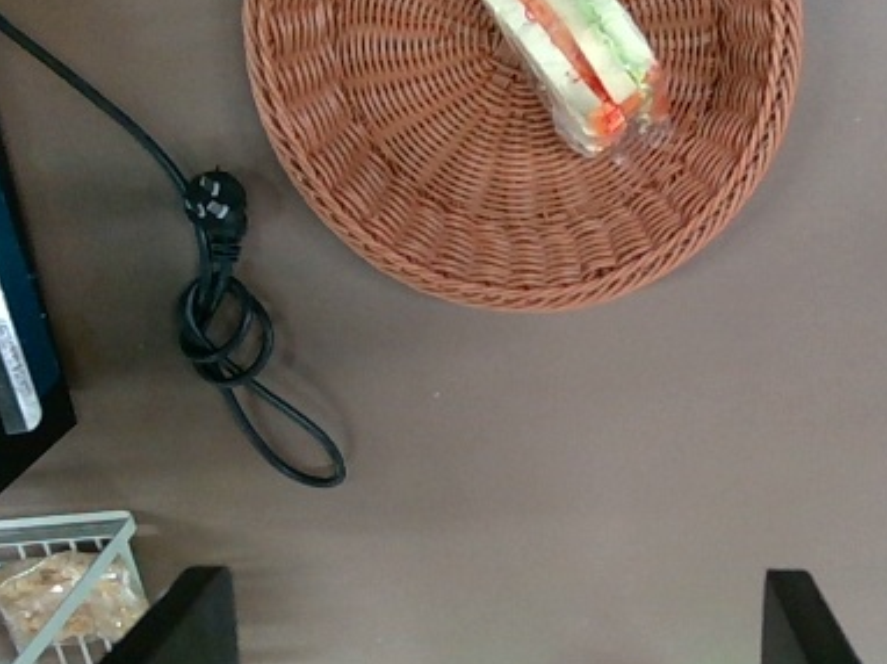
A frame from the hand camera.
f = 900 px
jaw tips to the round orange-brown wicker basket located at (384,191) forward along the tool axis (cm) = 38
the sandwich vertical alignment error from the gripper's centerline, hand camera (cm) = 14 up
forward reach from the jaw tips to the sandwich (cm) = 29
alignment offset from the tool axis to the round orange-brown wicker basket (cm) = 10 left, 5 up
